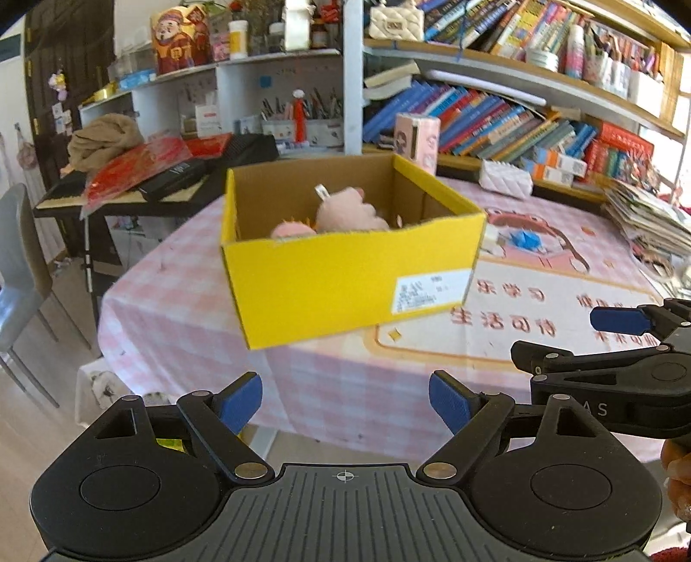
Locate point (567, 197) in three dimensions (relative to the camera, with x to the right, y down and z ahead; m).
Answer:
(0.558, -0.256, 0.652)

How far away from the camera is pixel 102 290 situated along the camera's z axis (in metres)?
1.026

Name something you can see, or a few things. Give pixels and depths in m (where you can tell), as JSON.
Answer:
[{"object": "grey chair", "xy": [17, 260]}, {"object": "yellow cardboard box", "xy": [346, 277], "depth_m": 0.268}, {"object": "pink plush pig", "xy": [350, 212], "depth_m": 0.377}]

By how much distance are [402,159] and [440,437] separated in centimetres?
34.9

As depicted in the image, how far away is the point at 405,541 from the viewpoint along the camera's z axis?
0.041 metres

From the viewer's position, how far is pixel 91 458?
5.1 centimetres

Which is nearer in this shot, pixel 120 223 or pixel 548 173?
pixel 548 173

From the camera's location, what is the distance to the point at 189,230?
1.586 ft

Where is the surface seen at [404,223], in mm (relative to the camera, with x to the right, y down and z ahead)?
(80, -105, 440)

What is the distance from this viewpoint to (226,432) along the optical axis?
0.073 m

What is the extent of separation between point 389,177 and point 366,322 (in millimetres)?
237

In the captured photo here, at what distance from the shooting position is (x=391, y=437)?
347 millimetres

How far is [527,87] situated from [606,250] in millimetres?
562

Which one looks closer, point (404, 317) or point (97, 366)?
point (404, 317)

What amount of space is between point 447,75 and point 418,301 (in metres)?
0.601

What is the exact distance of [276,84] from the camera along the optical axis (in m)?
0.891

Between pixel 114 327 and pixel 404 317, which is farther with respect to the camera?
pixel 114 327

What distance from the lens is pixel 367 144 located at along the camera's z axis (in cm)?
75.6
